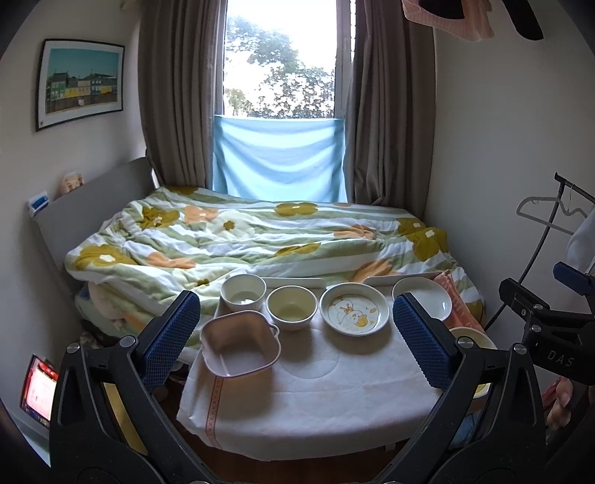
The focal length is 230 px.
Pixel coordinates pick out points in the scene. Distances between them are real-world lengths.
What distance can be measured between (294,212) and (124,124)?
1364mm

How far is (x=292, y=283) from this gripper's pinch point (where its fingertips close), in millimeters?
488

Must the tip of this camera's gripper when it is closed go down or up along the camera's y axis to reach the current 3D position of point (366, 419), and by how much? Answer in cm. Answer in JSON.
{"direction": "down", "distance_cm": 30.9}

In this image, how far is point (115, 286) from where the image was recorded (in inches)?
24.44

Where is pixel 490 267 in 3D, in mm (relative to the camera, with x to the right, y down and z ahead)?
(948, 189, 818)

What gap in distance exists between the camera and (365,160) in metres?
1.526

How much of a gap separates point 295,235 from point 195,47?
1442 millimetres

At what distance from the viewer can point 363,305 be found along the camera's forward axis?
0.562m

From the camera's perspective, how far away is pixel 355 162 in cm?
156.4

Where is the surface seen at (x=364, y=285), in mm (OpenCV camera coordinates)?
(177, 148, 580)

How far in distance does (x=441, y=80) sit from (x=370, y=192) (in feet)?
3.357

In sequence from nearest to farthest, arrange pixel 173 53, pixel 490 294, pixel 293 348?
pixel 293 348 → pixel 490 294 → pixel 173 53

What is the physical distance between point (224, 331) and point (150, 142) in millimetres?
1586

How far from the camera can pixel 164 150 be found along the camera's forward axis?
4.755ft

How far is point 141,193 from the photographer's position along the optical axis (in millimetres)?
1340

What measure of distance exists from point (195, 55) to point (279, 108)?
76.2 cm

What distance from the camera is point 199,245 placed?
110.6cm

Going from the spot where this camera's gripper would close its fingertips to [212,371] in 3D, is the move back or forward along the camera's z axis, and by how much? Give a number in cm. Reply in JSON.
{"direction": "forward", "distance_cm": 19.7}

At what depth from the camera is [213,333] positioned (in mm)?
431

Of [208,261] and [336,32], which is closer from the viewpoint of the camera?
[208,261]

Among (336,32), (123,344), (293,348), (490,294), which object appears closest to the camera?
(123,344)

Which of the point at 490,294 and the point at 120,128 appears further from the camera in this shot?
the point at 120,128

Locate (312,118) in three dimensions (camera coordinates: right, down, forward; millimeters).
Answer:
(112, -832, 1584)

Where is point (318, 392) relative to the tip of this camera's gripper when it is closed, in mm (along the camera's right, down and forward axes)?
(39, 274, 222)

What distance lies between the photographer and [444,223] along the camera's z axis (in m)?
1.282

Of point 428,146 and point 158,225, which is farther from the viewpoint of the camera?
point 428,146

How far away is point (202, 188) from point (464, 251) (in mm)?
1828
